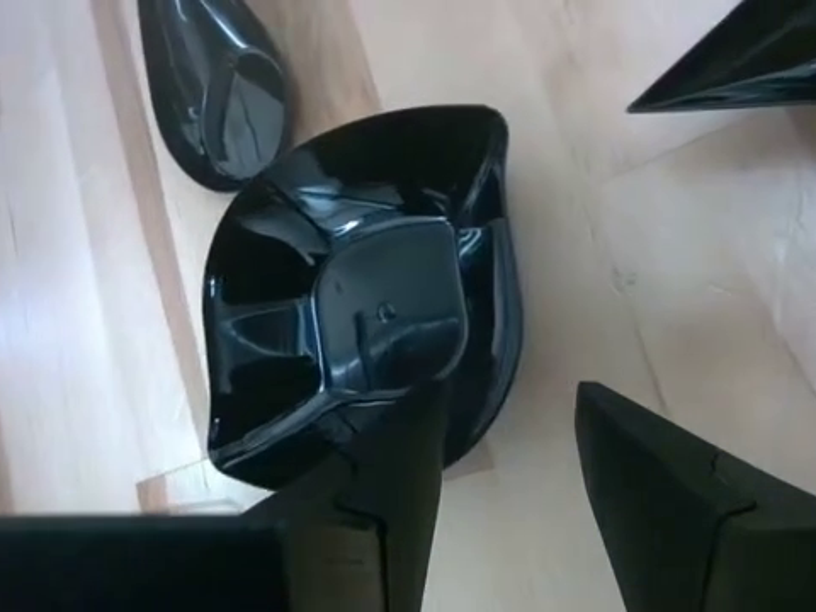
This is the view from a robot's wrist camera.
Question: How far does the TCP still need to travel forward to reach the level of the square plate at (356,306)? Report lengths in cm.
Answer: 2.1 cm from the fingertips.

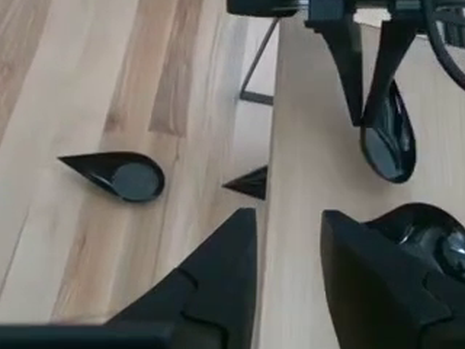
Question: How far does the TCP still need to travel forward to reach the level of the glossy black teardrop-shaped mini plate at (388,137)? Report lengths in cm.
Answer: 22.0 cm from the fingertips.

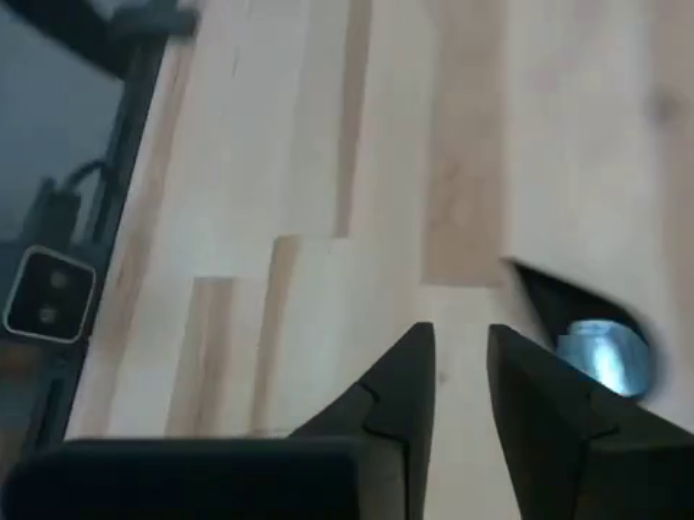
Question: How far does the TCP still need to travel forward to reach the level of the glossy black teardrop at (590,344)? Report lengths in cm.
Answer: 11.8 cm from the fingertips.

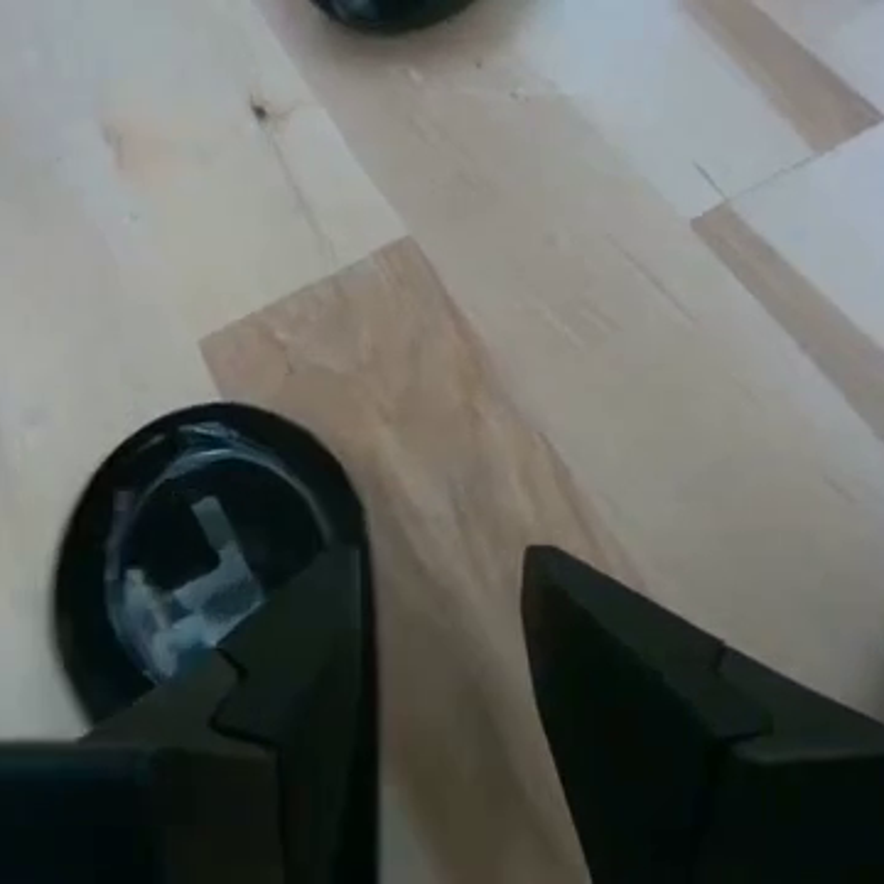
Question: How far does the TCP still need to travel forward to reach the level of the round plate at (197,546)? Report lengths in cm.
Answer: 1.7 cm from the fingertips.

